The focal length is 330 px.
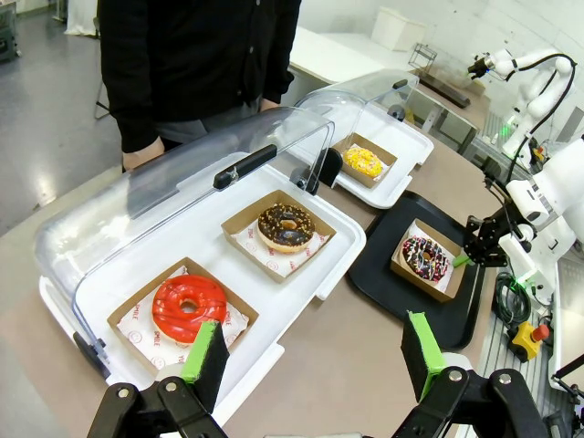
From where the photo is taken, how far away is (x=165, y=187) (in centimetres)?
34.5

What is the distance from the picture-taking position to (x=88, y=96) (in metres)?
1.928

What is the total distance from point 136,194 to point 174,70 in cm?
31.1

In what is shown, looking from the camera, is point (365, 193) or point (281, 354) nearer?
point (281, 354)

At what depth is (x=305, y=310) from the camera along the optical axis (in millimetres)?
470

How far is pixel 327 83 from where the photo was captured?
117.1 centimetres

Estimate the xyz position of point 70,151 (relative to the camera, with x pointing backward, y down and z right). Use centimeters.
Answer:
(-153.5, -48.3, -130.7)

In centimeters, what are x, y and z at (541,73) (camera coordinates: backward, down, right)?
(-98.2, -67.6, 101.0)

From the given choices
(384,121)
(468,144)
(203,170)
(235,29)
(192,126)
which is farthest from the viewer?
(468,144)

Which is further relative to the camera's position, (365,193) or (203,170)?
(365,193)

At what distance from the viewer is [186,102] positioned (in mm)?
577

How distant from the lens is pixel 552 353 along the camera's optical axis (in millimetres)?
674

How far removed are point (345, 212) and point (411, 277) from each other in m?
0.186

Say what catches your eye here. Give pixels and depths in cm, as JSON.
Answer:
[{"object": "shiny red donut", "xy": [189, 307], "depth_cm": 39.1}, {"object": "dark chocolate donut", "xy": [285, 227], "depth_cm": 52.4}, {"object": "yellow donut", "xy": [364, 163], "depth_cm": 69.2}, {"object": "white display tray", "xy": [342, 260], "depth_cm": 52.3}]

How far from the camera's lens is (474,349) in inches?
19.53

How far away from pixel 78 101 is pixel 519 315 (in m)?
2.698

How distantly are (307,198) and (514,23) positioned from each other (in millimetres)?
2450

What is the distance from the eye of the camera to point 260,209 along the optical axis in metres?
0.549
